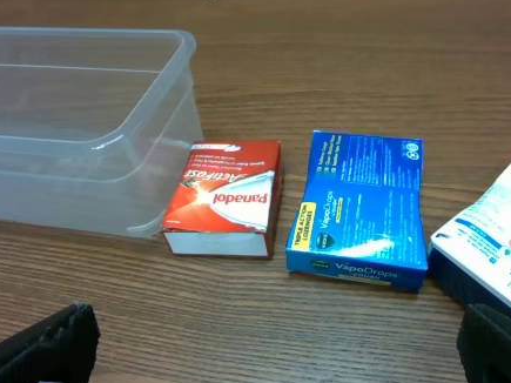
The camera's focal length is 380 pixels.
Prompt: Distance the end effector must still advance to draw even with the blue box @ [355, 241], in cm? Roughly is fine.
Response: 12 centimeters.

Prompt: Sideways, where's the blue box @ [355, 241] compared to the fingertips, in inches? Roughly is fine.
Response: Right by 2 inches.

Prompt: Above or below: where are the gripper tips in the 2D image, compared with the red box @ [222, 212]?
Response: Below.

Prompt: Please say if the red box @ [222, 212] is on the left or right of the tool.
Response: Left.

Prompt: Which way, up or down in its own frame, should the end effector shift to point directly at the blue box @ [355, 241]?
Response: Down.

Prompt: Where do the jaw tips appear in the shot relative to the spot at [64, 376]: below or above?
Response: Above.

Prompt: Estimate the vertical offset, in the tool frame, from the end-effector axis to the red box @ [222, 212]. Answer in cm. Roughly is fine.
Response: Down by 5 centimeters.

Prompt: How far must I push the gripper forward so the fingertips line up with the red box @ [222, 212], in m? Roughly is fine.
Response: 0.15 meters.

